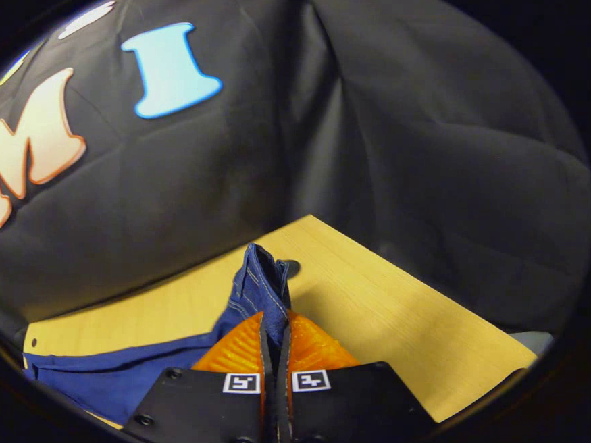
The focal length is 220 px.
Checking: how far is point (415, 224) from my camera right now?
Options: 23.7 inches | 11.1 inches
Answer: 23.7 inches
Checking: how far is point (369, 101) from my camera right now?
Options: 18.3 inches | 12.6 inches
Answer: 18.3 inches
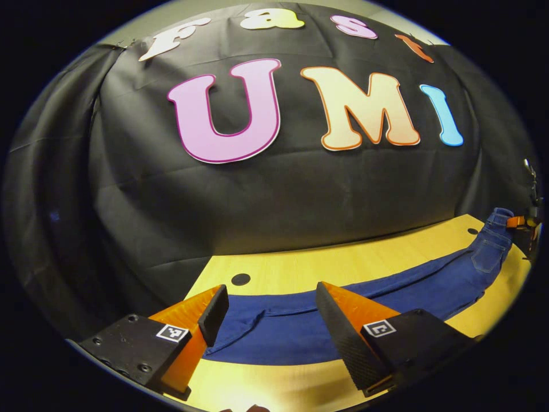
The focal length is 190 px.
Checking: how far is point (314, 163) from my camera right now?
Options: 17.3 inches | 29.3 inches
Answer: 17.3 inches
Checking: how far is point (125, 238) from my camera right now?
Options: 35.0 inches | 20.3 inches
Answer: 20.3 inches
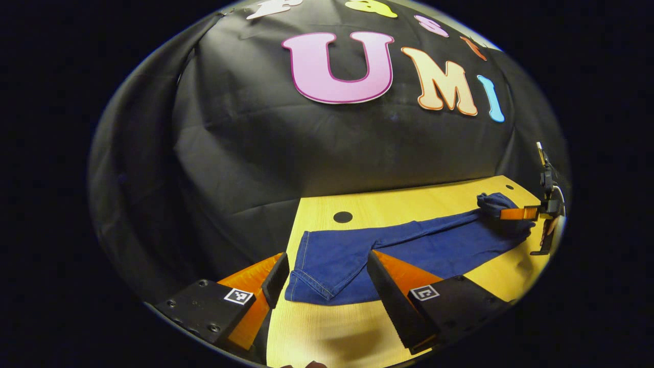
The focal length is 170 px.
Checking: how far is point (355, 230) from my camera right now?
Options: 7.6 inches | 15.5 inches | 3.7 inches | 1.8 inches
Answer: 15.5 inches
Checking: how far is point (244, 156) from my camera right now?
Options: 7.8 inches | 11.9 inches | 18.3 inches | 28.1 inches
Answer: 18.3 inches
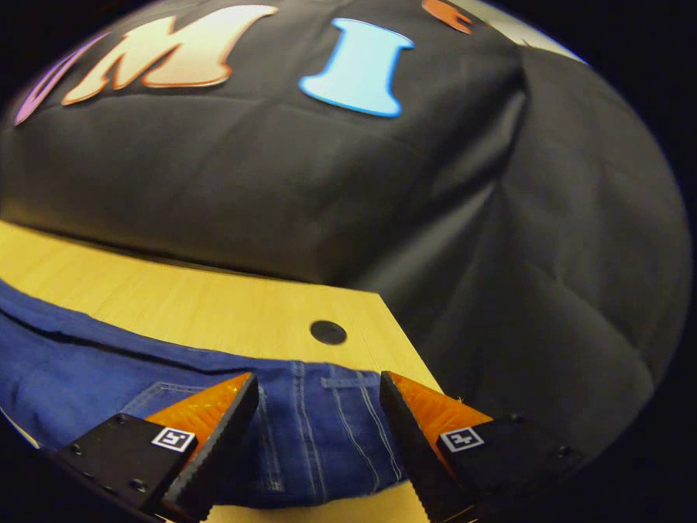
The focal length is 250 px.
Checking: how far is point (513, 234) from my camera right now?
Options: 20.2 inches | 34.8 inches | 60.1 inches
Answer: 20.2 inches
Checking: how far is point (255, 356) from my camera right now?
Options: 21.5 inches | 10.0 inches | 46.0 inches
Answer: 10.0 inches
